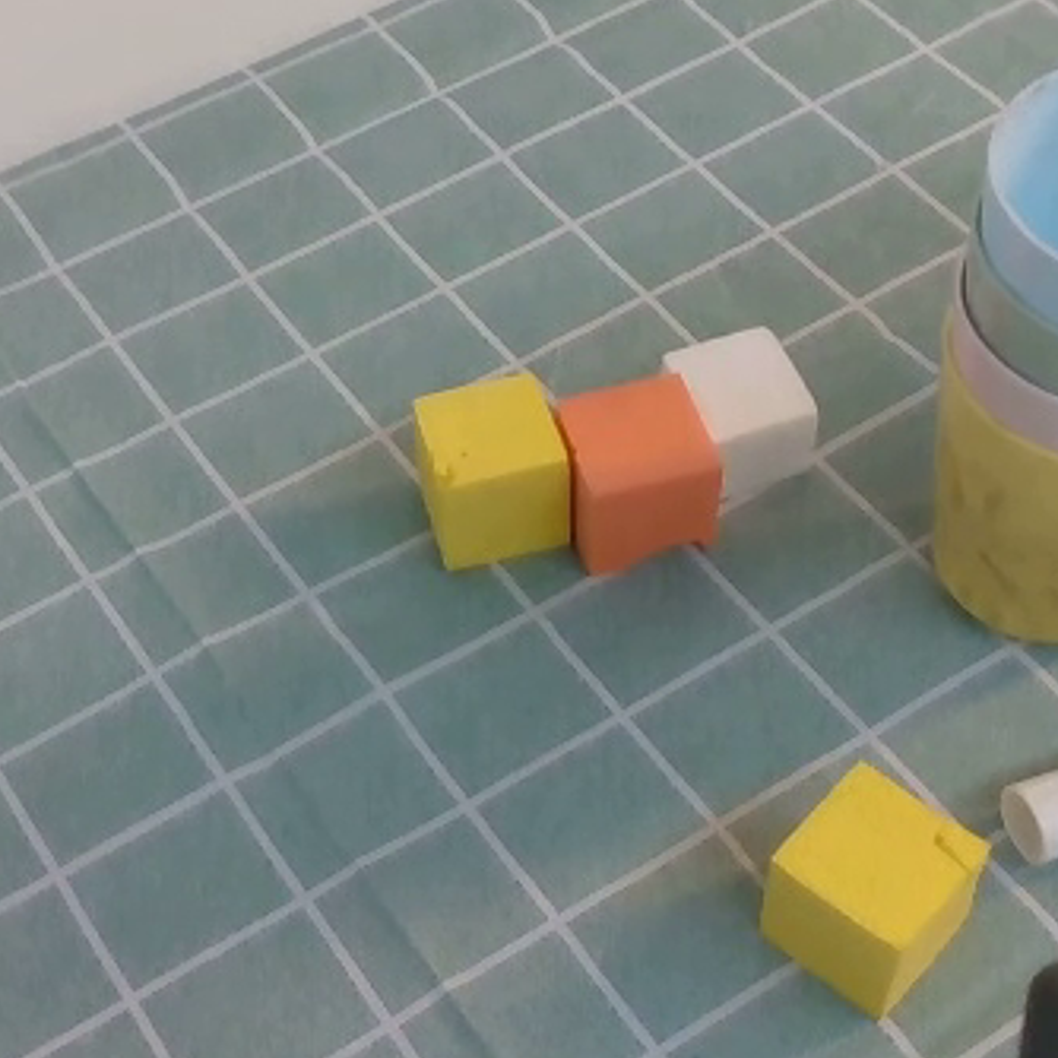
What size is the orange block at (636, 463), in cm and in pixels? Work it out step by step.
Actual size: about 4.5 cm
Endpoints: (617, 388), (660, 551)
Size in the image = sqrt((660 - 617)^2 + (551 - 388)^2) = 169 px
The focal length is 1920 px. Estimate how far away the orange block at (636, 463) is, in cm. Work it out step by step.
Depth = focal length * actual size / size in the image = 1920 * 4.5 / 169 = 51.1 cm
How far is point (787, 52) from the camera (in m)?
0.661
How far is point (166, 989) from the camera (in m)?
0.458
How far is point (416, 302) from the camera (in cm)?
59.2
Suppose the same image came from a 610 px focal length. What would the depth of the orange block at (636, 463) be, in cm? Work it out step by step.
Depth = focal length * actual size / size in the image = 610 * 4.5 / 169 = 16.2 cm
